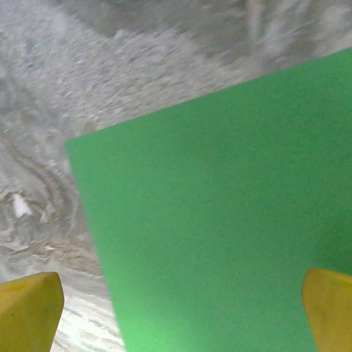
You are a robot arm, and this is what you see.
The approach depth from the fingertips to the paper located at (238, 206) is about 3 centimetres.
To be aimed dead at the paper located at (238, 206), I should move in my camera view up.
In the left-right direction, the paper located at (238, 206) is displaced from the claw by 2 centimetres to the right.
